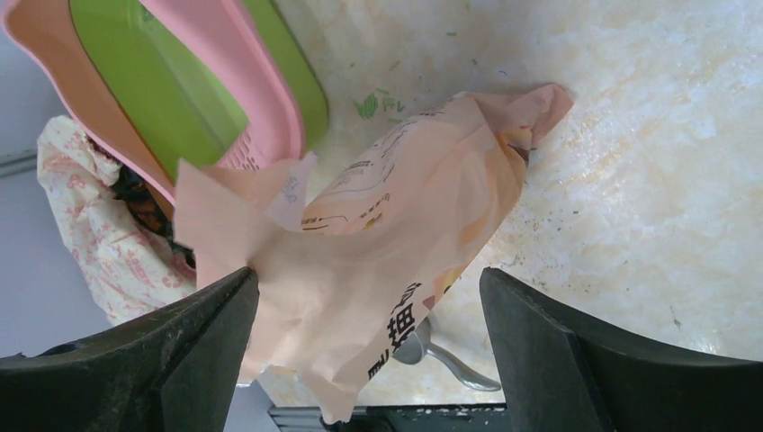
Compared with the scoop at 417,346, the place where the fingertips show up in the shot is higher.
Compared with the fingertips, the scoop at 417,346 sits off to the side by 4.9cm to the right.
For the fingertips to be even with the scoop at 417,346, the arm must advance 11.4cm.
